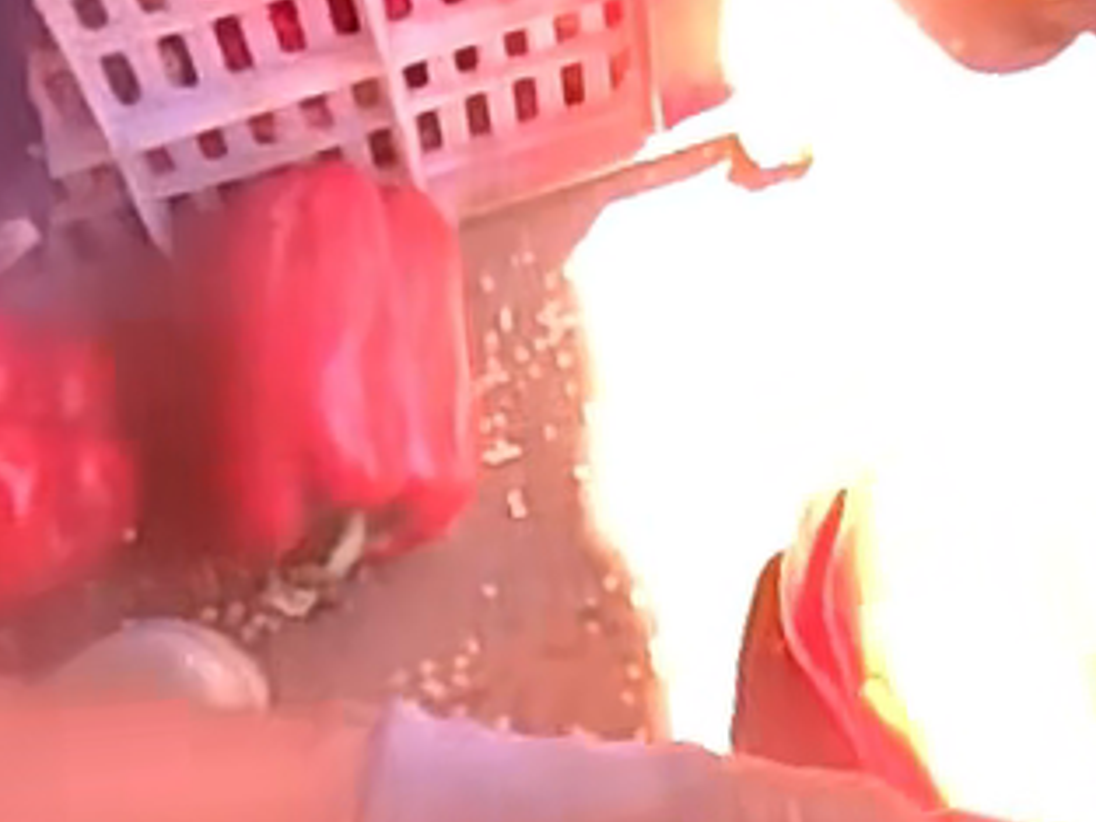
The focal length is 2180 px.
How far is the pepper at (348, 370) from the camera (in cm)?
67.8
